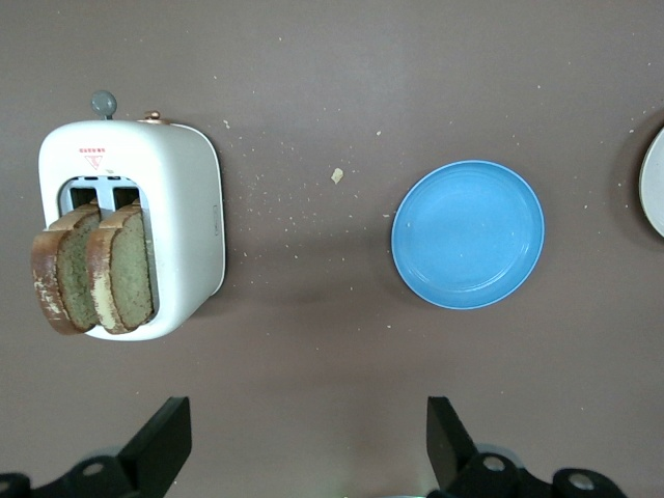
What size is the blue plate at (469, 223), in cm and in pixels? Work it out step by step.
Real size ≈ 19.7 cm
Opposite edges: (399, 269), (537, 200)
Size in pixels = √((537 − 399)² + (269 − 200)²) = 154 px
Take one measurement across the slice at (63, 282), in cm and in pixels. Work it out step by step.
Real size ≈ 10.6 cm
Opposite edges: (63, 333), (65, 214)
Size in pixels = √((65 − 63)² + (333 − 214)²) = 119 px
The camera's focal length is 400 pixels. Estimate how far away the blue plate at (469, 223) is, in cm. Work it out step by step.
Distance from the camera = focal length × real size ÷ size in pixels = 400 × 19.7 ÷ 154 = 51.2 cm
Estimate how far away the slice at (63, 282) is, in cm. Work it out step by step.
Distance from the camera = focal length × real size ÷ size in pixels = 400 × 10.6 ÷ 119 = 35.6 cm
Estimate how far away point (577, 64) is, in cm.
48.9
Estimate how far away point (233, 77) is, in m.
0.50
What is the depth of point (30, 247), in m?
0.56
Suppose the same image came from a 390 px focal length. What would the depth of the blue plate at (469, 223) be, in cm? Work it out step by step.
Distance from the camera = focal length × real size ÷ size in pixels = 390 × 19.7 ÷ 154 = 49.9 cm
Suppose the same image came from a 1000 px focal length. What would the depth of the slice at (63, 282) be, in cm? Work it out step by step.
Distance from the camera = focal length × real size ÷ size in pixels = 1000 × 10.6 ÷ 119 = 89.1 cm
